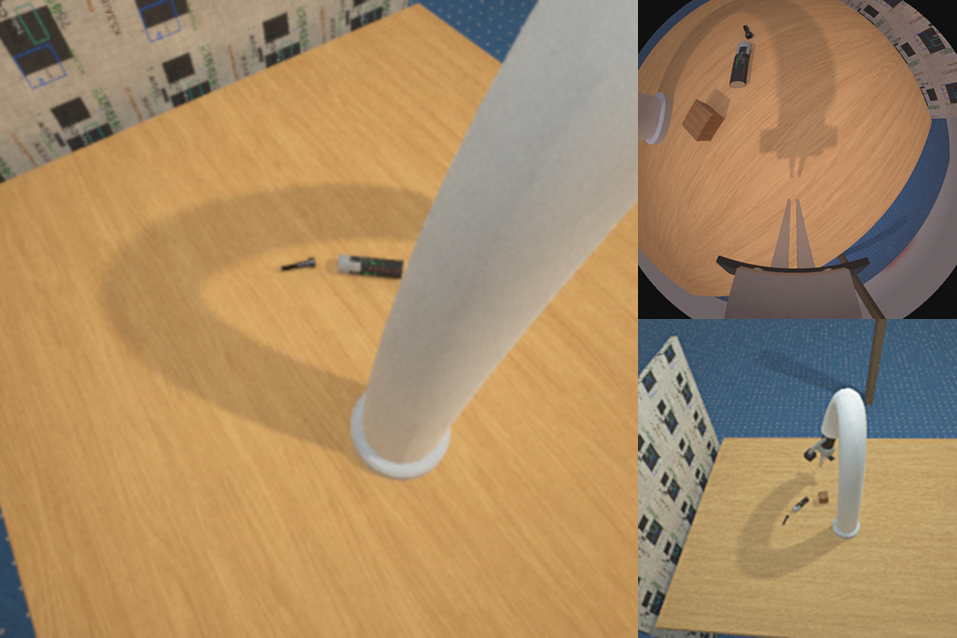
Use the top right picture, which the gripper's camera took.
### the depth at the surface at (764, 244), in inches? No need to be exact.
6

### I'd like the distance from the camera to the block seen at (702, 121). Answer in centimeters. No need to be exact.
9

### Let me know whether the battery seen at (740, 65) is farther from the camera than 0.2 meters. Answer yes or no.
No

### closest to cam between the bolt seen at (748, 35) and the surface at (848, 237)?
bolt seen at (748, 35)

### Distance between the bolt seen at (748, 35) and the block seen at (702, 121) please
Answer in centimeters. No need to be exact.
15

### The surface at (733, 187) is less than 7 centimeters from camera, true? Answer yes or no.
No

